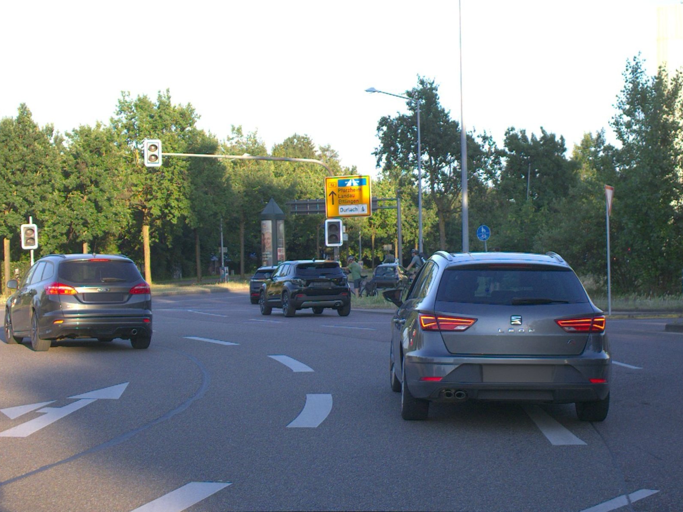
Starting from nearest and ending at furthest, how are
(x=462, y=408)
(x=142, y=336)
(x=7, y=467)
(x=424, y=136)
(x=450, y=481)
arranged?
(x=450, y=481) → (x=7, y=467) → (x=462, y=408) → (x=142, y=336) → (x=424, y=136)

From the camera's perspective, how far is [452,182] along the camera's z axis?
78307mm

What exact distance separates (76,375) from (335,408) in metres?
4.74

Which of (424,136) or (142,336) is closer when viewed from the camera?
(142,336)

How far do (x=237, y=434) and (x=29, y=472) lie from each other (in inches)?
90.5

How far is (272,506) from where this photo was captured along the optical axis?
8321mm

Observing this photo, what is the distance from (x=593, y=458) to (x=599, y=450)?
0.27 metres

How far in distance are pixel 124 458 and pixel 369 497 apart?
7.62ft

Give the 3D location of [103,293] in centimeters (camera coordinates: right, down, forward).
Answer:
(-348, 55, 2136)

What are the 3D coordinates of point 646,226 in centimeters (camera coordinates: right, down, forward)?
(964, -93, 4636)

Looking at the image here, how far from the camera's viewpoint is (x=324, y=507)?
8.28 metres

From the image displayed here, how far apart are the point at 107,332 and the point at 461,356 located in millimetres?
11107

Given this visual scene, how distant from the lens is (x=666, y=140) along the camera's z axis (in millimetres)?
45618

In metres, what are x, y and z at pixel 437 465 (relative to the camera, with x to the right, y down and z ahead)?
(0.65, 1.40, 9.87)

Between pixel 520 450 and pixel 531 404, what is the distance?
18.9 inches

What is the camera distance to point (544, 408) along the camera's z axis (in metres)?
11.2

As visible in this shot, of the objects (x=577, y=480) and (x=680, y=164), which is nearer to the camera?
(x=577, y=480)

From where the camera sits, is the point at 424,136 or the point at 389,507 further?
the point at 424,136

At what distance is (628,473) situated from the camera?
373 inches

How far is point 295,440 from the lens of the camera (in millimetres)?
11158

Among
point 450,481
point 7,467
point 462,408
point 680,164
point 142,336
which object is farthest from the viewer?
point 680,164

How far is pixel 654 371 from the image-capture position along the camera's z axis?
17579 millimetres

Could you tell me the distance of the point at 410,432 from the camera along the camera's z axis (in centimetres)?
1139
